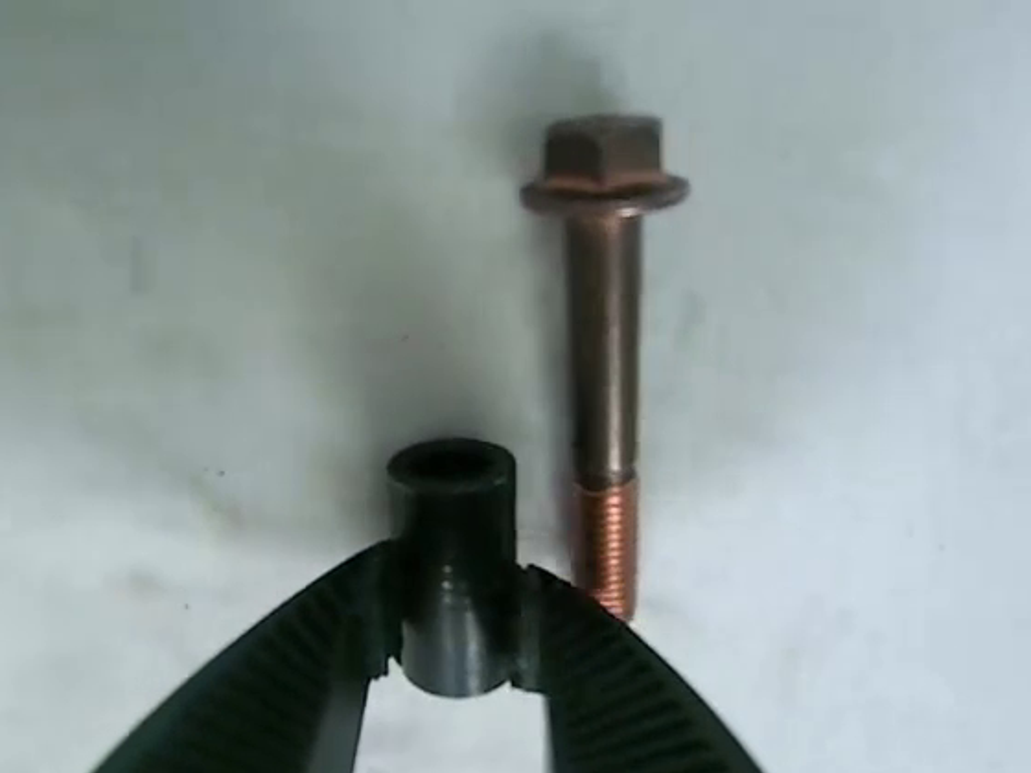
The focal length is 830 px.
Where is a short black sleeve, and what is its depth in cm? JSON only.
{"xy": [453, 503], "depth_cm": 12.4}
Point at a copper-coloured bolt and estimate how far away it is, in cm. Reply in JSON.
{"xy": [604, 352], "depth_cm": 13.3}
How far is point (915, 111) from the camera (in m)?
0.135
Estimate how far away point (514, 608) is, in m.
0.128
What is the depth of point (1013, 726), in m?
0.208
